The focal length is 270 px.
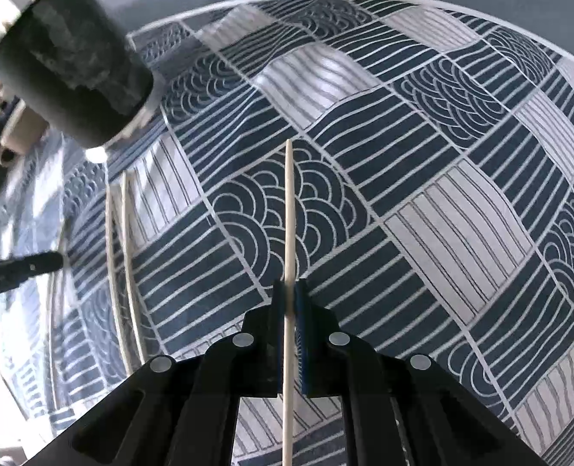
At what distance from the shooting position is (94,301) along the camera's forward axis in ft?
0.54

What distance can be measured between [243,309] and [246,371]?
6.8 cm

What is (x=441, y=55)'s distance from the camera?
15.9 centimetres

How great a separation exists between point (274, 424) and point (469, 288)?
12.8 centimetres

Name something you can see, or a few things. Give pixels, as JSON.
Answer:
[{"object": "holder", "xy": [69, 61]}]

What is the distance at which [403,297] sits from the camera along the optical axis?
0.12 meters

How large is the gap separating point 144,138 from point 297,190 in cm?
15.1

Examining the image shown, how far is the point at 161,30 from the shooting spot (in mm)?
270

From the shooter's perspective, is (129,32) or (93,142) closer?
(93,142)

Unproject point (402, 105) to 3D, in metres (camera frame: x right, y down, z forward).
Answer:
(0.080, -0.086, 0.154)

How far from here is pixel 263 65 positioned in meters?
0.19

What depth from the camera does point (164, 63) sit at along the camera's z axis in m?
0.23

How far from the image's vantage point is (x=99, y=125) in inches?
6.92

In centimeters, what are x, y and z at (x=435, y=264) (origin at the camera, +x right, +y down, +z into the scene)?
(7.8, 1.7, 12.4)

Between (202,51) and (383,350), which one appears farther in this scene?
(202,51)

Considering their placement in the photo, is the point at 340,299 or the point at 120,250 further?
the point at 120,250

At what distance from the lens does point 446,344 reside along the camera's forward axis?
11.1cm
